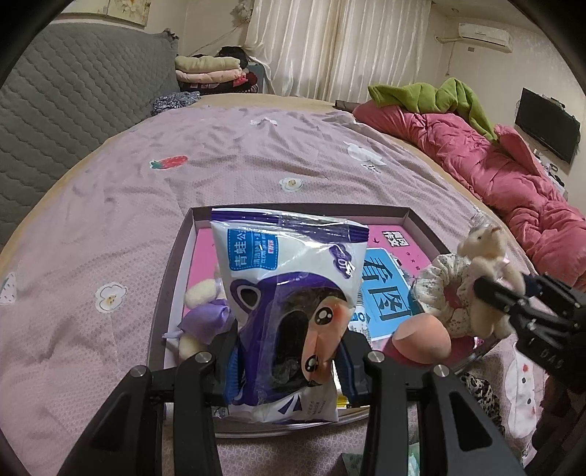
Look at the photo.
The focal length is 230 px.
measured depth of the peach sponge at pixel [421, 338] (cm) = 14
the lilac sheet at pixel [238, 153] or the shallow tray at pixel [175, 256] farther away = lilac sheet
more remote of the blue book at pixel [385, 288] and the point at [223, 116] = point at [223, 116]
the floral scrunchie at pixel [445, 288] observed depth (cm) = 20
